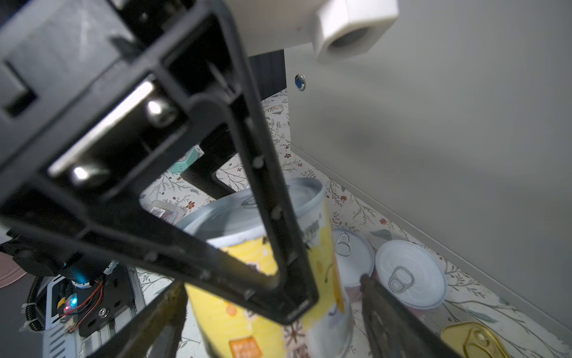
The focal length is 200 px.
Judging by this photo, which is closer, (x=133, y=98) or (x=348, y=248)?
(x=133, y=98)

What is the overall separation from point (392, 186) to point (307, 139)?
189 mm

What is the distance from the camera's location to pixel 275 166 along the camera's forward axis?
0.05 meters

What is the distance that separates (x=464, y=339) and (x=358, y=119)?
26.5 centimetres

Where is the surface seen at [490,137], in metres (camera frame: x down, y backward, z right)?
(-0.033, -0.196, 0.211)

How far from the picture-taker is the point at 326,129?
37.5 cm

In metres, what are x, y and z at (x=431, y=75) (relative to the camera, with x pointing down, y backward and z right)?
(-0.096, -0.210, 0.164)

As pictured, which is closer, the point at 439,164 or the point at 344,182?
the point at 439,164

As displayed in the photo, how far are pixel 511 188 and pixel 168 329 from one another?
0.31 m

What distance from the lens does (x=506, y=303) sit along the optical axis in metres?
0.26

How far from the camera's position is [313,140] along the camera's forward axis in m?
0.42

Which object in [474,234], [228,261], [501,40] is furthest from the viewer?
[474,234]

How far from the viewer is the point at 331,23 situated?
8.4cm

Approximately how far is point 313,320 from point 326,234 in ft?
0.10

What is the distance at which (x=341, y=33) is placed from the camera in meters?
0.09

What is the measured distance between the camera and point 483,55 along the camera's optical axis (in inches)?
6.86

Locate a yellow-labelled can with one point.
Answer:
[234,310]

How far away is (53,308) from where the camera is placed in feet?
1.05
